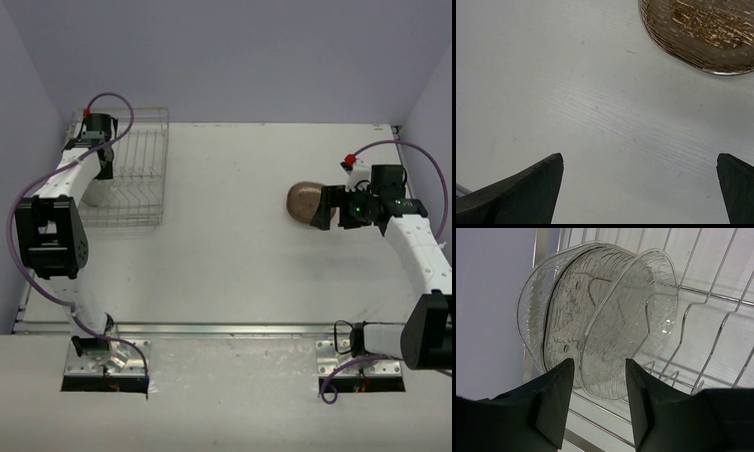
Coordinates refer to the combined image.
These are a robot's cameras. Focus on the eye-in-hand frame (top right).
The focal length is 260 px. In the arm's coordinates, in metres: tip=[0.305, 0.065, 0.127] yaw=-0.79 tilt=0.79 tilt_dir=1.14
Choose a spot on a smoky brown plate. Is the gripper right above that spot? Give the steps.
Smoky brown plate: pixel (734, 14)
Where the gripper would land: (682, 127)
Gap right in the image ≈ 0.050 m
Gap up in the image ≈ 0.108 m
Image right, in the arm's axes = (cos(yaw), sin(yaw)) = (cos(-0.79), sin(-0.79)) = (0.704, -0.710)
Image up, in the arm's axes = (-sin(yaw), cos(yaw)) = (0.710, 0.704)
Move = gap right * image right + gap up * image up = 0.050 * (0.704, -0.710) + 0.108 * (0.710, 0.704) = (0.112, 0.041) m
New position = tip + move = (0.305, 0.065) + (0.112, 0.041) = (0.417, 0.106) m
Length of the move = sqrt(0.112^2 + 0.041^2) = 0.119 m
Lined up (within 0.02 m)? 0.119 >= 0.02, so no
